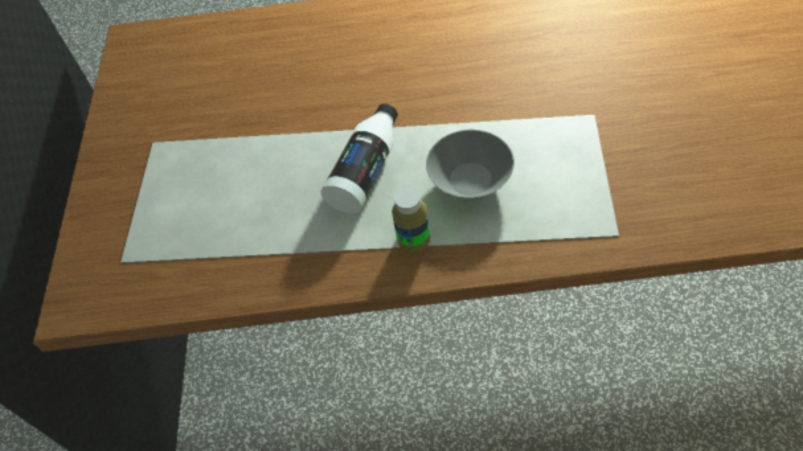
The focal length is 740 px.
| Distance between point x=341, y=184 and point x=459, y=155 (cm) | 17.0 |
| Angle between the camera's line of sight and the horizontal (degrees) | 55 |
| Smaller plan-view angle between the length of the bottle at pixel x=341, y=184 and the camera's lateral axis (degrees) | 69 |
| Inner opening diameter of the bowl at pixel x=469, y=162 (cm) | 11.0 |
